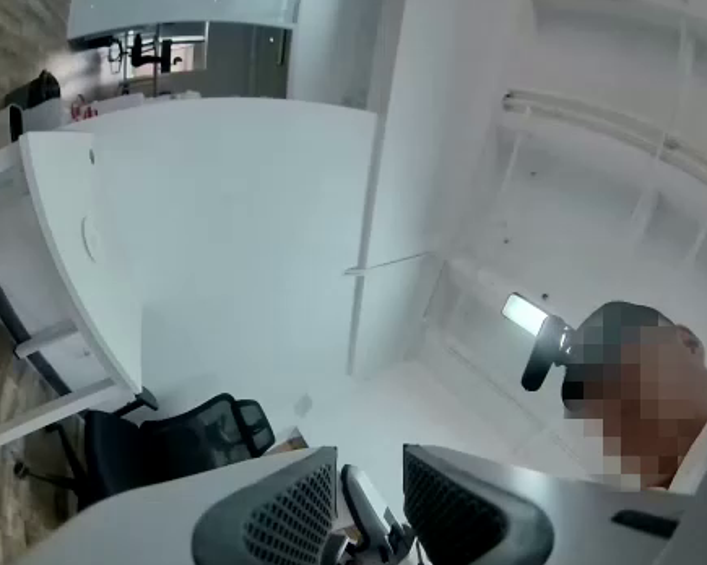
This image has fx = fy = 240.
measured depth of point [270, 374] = 1882 millimeters
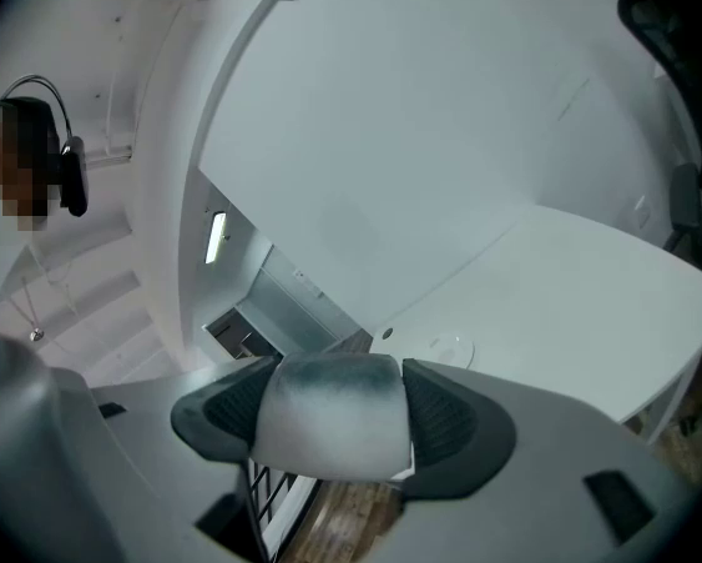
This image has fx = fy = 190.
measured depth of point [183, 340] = 2549 millimeters
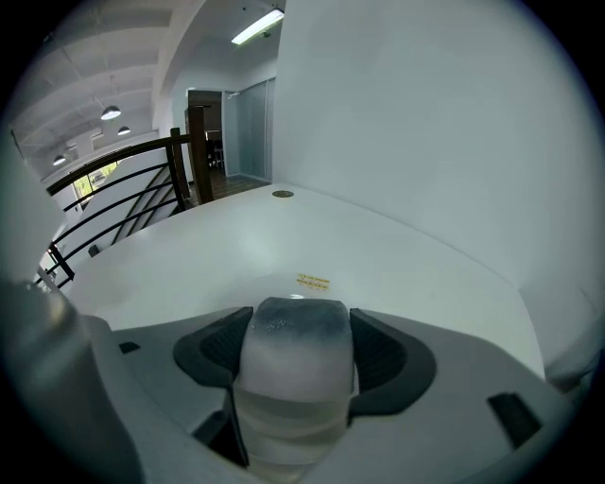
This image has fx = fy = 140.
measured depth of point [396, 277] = 197 millimeters
